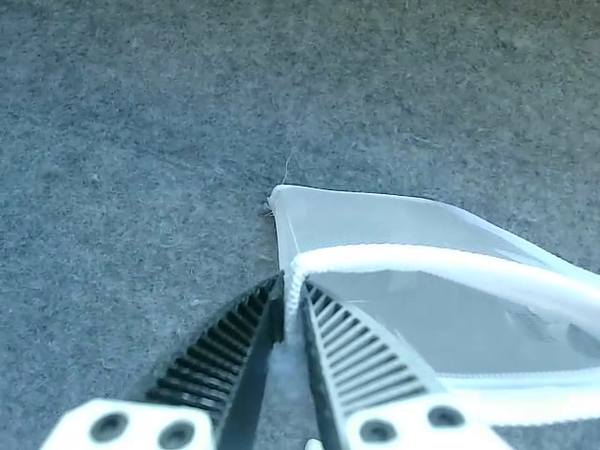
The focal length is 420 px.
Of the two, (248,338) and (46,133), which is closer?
(248,338)

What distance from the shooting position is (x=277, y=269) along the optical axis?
30.2 centimetres

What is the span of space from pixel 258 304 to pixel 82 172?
246 mm

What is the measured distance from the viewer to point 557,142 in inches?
13.42

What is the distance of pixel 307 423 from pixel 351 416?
0.230 metres

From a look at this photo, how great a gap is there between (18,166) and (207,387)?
0.295m

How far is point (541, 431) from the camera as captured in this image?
11.62 inches

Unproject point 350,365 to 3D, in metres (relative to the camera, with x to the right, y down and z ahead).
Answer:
(0.011, 0.031, 0.094)

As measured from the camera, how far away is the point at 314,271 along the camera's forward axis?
0.128 m

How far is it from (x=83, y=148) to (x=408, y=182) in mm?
242

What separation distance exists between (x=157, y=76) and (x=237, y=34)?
0.235ft

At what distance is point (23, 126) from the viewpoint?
1.020 ft

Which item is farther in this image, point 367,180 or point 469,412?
point 367,180

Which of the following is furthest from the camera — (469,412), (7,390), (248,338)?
(7,390)

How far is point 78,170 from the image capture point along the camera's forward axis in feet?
1.008

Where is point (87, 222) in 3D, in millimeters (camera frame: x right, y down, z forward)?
(-151, -3, 300)

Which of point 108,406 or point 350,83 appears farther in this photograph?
point 350,83

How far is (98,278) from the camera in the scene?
29.3 cm

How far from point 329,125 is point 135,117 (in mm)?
147

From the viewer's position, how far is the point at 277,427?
0.928ft

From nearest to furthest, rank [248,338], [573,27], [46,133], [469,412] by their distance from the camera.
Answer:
1. [469,412]
2. [248,338]
3. [46,133]
4. [573,27]

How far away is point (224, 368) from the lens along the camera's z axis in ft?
0.304

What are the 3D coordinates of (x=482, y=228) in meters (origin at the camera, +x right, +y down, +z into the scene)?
(0.136, 0.001, 0.321)
